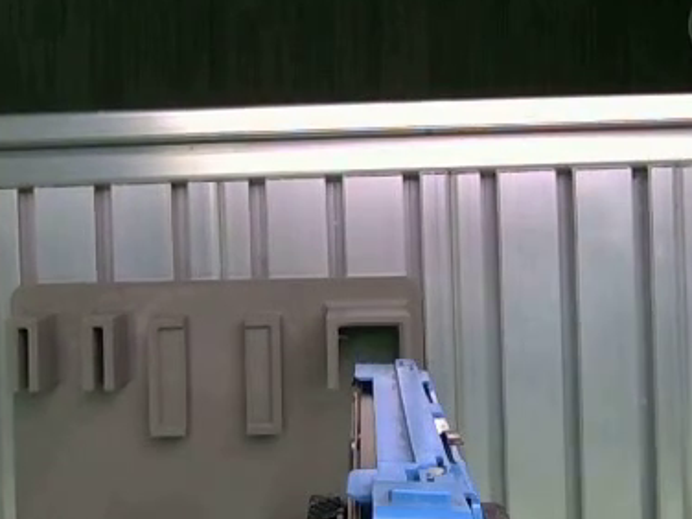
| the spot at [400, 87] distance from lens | 1.173 m |
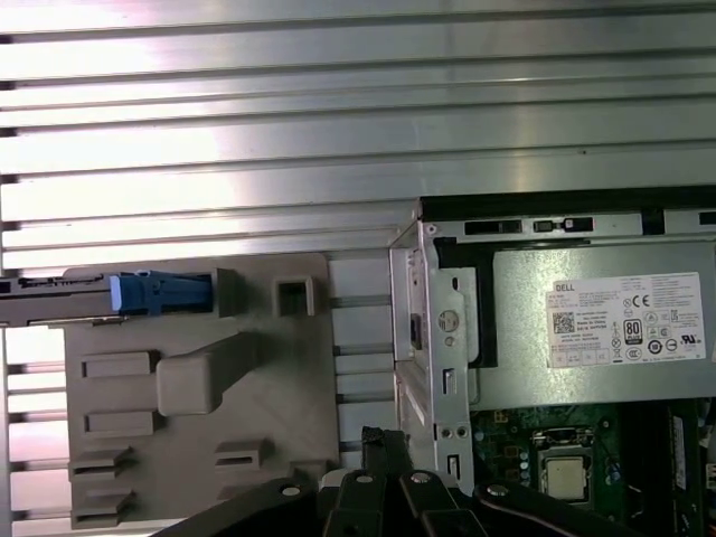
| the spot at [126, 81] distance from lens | 0.373 m |
